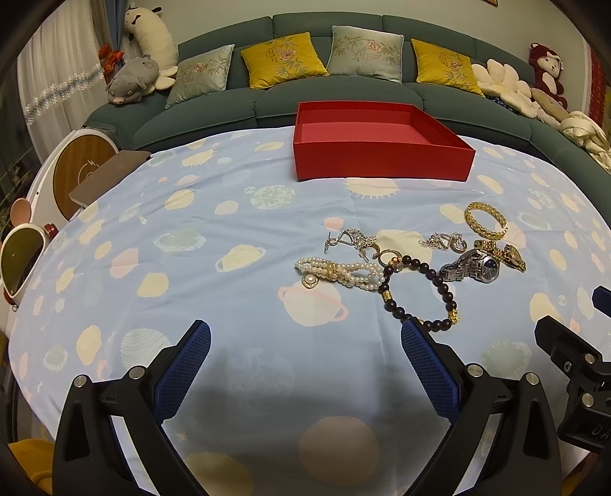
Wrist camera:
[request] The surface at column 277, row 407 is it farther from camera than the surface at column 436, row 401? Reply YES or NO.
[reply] YES
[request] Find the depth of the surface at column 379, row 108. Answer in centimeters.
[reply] 39.9 centimetres
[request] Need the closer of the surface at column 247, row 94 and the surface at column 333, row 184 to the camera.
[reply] the surface at column 333, row 184
